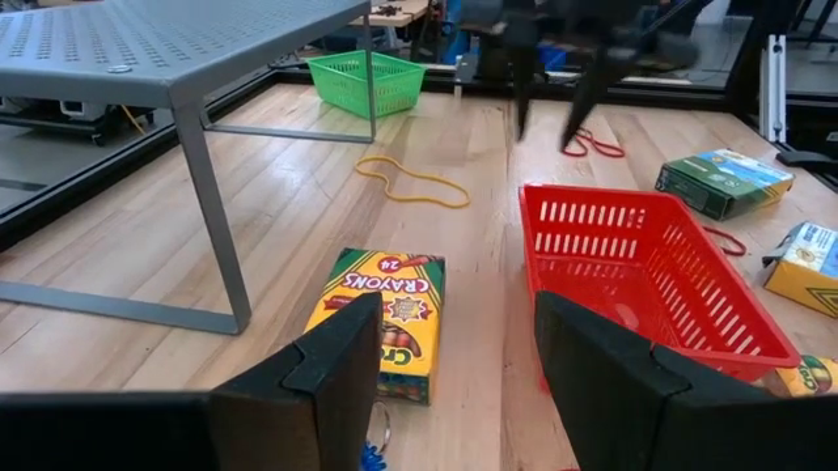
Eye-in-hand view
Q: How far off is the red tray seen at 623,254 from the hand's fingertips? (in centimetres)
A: The fingertips are 25.7cm from the red tray seen at 623,254.
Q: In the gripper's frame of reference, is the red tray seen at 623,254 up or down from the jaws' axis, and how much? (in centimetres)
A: The TCP, moving up or down in the gripper's own frame to center on the red tray seen at 623,254, needs to go 6.6cm down.
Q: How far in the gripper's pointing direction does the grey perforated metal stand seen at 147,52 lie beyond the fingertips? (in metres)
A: Something like 0.140m.
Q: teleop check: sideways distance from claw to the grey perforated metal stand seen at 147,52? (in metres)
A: It comes to 0.153m left.
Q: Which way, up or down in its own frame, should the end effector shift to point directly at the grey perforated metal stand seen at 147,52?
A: To aim directly at the grey perforated metal stand seen at 147,52, the end effector must shift, in its own frame, up.
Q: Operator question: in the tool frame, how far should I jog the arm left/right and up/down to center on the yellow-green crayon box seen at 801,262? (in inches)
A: The alignment correction needed for the yellow-green crayon box seen at 801,262 in the gripper's own frame is 9.9in right and 2.3in down.
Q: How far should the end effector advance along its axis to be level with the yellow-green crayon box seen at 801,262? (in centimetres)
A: Around 17.1cm to go.
